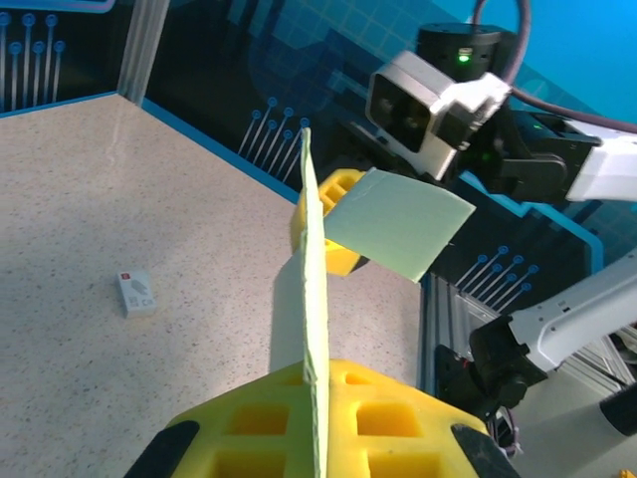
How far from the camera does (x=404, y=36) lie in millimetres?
640

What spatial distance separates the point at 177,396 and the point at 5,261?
227mm

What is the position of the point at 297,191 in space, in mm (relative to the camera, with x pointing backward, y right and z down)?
(-821, -45, -99)

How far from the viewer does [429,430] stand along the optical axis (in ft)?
0.199

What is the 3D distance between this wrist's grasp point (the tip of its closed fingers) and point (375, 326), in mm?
528

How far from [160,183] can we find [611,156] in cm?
57.1

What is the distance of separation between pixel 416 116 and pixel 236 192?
1.711ft

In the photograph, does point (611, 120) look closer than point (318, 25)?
Yes

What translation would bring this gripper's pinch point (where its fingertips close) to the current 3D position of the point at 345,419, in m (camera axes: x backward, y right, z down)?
(0.029, 0.003, -0.004)

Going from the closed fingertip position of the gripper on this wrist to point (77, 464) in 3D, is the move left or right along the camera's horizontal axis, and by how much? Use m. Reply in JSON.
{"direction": "left", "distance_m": 0.192}

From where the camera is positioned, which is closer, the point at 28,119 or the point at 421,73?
the point at 421,73

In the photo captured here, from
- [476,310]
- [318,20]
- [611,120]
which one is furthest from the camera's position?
[476,310]

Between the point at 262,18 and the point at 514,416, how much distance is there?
767 millimetres

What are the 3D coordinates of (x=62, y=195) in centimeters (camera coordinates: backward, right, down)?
(-49.4, -33.0, -5.5)

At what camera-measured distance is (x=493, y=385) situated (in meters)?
0.482

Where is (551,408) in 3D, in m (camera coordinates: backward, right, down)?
(-0.673, 0.410, 0.299)

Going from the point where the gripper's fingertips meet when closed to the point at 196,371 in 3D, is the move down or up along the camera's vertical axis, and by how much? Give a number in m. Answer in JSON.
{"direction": "down", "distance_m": 0.107}

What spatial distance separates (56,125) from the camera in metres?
0.589

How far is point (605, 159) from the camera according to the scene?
0.307 metres

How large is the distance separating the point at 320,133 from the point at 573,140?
51.3cm

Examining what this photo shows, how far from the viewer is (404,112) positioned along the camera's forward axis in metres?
0.215

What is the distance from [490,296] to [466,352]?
7.53 inches

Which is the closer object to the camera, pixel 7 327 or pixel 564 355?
pixel 7 327

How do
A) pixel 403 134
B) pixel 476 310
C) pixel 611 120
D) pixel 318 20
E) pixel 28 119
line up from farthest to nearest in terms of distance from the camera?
pixel 476 310, pixel 318 20, pixel 28 119, pixel 611 120, pixel 403 134

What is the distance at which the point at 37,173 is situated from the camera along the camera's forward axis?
501 mm

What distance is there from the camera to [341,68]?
2.259 ft

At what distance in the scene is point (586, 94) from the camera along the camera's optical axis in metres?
0.590
